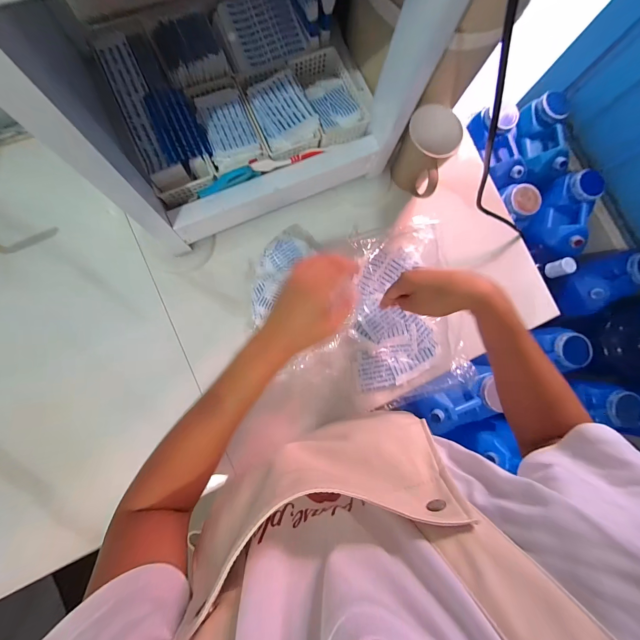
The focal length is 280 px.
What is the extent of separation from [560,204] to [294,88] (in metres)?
1.218

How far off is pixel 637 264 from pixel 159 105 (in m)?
1.576

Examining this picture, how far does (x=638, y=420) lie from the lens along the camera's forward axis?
1.061 metres

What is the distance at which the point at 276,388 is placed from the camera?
0.433m

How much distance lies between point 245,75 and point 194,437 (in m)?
0.464

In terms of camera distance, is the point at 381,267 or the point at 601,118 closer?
the point at 381,267

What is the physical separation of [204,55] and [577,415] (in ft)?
2.005

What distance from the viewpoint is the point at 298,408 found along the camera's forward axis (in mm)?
418

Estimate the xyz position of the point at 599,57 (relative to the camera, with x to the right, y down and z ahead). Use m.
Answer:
(1.026, -0.963, 1.040)

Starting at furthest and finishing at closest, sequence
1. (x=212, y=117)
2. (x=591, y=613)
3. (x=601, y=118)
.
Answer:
(x=601, y=118) > (x=212, y=117) > (x=591, y=613)

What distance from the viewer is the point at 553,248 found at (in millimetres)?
1079

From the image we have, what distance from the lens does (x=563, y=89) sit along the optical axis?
1.166 meters

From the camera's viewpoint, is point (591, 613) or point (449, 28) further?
point (449, 28)

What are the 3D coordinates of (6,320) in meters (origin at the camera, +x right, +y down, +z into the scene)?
(-0.459, 0.001, 0.415)

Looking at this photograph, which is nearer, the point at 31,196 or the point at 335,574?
the point at 335,574

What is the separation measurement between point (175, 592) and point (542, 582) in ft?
0.776

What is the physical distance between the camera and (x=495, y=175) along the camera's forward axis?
3.609ft

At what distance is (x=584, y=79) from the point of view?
109.6cm

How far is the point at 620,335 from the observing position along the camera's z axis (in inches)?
43.06

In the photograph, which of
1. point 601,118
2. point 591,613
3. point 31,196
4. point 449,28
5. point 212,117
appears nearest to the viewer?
point 591,613

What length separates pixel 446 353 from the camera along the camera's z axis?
0.462 m

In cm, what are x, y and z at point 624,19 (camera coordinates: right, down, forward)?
(102.7, -101.4, 95.5)

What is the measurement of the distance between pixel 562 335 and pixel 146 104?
134.6 centimetres
